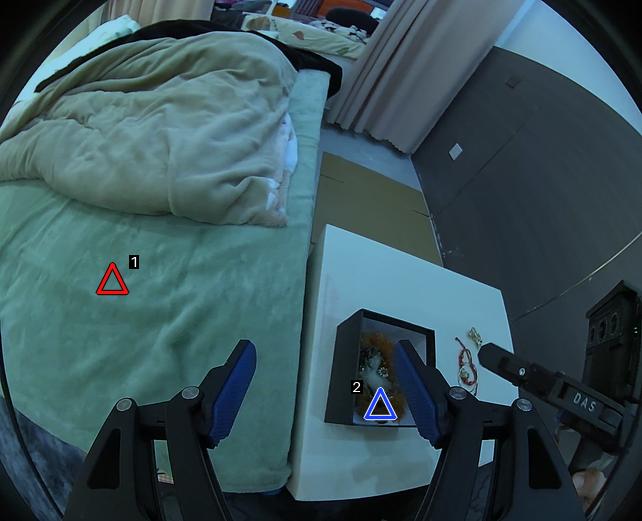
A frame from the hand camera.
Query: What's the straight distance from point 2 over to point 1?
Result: Estimated: 333 mm.
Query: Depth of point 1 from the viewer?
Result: About 208 mm from the camera.
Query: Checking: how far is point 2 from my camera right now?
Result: Looks like 236 mm.
